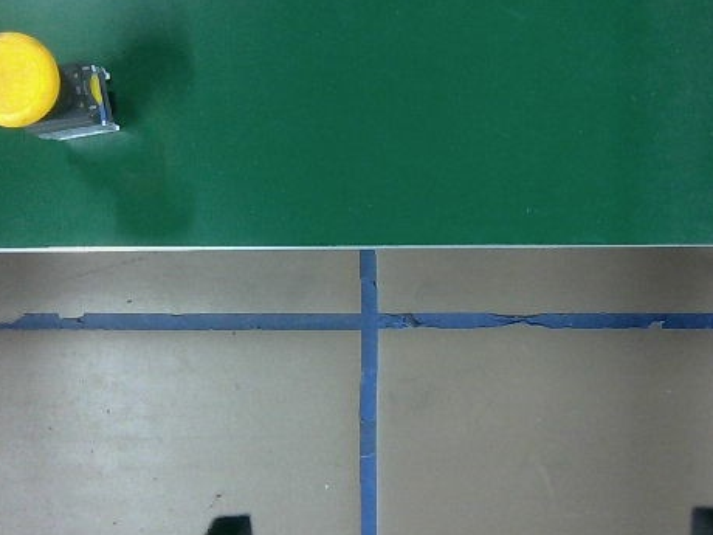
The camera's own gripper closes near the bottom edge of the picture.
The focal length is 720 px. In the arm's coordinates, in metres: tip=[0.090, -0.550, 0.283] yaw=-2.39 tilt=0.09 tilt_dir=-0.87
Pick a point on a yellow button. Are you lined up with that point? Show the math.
Yellow button: at (10, 72)
Where the gripper would land: (433, 360)
Offset right in the image ≈ -0.187 m
Offset up in the image ≈ 0.147 m
Image right, in the arm's axes = (cos(yaw), sin(yaw)) = (cos(-2.39), sin(-2.39)) = (-0.731, -0.683)
Image up, in the arm's axes = (-sin(yaw), cos(yaw)) = (0.683, -0.731)
Move = offset right · image right + offset up · image up = -0.187 · (-0.731, -0.683) + 0.147 · (0.683, -0.731) = (0.237, 0.020) m
Target = tip + move = (0.090, -0.550) + (0.237, 0.020) = (0.327, -0.530) m
Length of the move = √(0.237² + 0.020²) = 0.238 m
Lined up (within 0.02 m)? 0.238 ≥ 0.02, so no
